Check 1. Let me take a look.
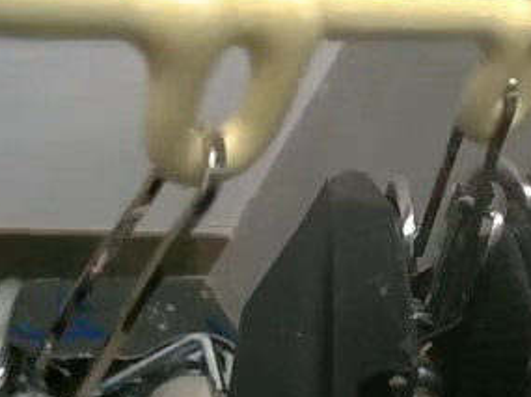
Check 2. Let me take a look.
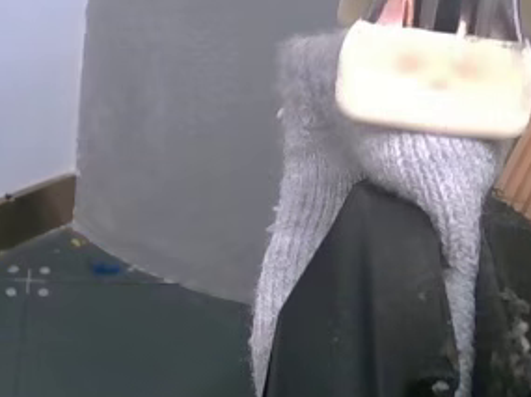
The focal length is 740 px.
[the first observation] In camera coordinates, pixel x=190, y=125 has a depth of 3.4 inches.
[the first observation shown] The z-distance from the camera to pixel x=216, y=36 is 3.1 inches.
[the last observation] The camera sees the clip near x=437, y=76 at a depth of 2.9 inches.
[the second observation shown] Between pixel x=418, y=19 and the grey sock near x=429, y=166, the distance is 0.6 inches.
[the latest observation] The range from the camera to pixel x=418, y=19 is 3.0 inches.
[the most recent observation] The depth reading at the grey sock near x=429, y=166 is 2.9 inches.
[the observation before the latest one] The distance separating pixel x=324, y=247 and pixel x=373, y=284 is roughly 0.4 inches.
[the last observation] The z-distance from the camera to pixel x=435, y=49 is 2.9 inches.
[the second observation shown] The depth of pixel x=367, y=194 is 3.0 inches.
